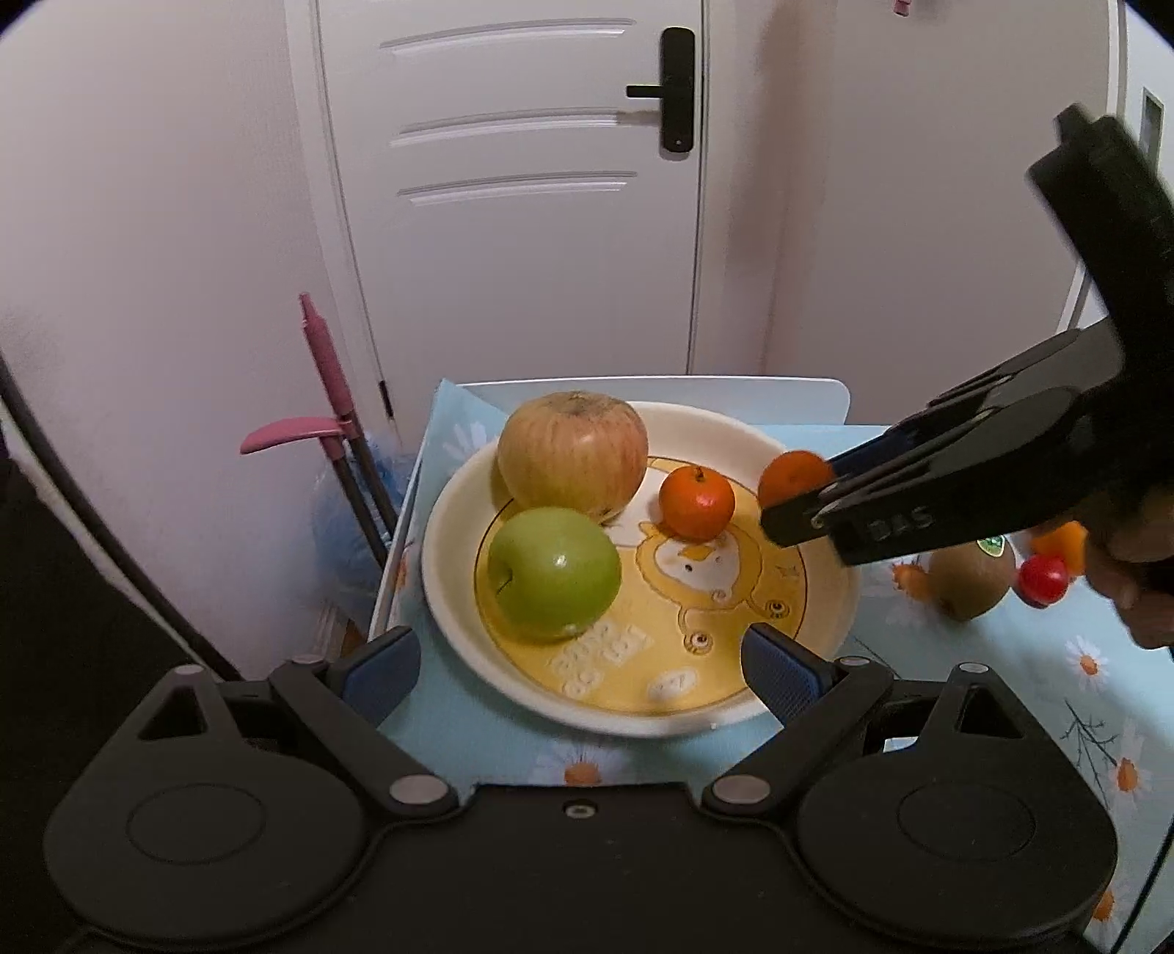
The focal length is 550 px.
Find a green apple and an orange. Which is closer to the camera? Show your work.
Green apple: pixel (556, 571), depth ≈ 21.1 cm
Orange: pixel (695, 494), depth ≈ 26.5 cm
Compare the depths: 21.1 < 26.5
Closer to the camera: green apple
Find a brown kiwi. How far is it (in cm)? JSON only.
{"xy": [972, 577], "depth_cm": 22.2}
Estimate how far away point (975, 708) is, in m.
0.08
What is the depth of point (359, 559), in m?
0.84
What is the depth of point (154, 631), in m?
0.37
